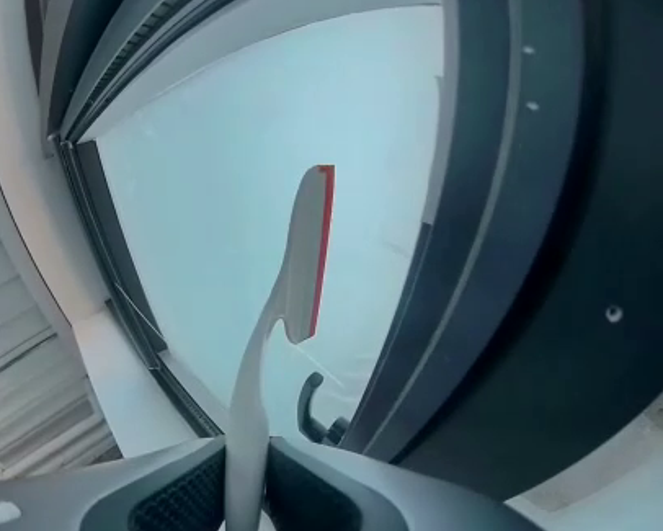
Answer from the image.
What's the camera's distance to the point at (157, 209)? Reply in plain English. The distance between the lens and the point at (157, 209) is 35.4 cm.
Along the viewing direction, how far away is the point at (441, 252)? Reply in plain English. The point at (441, 252) lies at roughly 7.9 cm from the camera.
Would you say the point at (84, 252) lies more than 200 cm from where the camera is? Yes or no? no
the depth at the point at (54, 283)? Reply in plain English. The depth of the point at (54, 283) is 75.7 cm.
How far back from the point at (386, 495) is the point at (198, 116) along the optical axis? Reply in plain English. Relative to the camera, the point at (198, 116) is deeper than the point at (386, 495) by 16.5 cm.
Can you tell if the point at (213, 512) is more than 3 cm away from the camera? Yes or no? yes
Between the point at (54, 283) and the point at (84, 252), what's the distance? Reply in plain English. The distance separating the point at (54, 283) and the point at (84, 252) is roughly 23.2 cm.
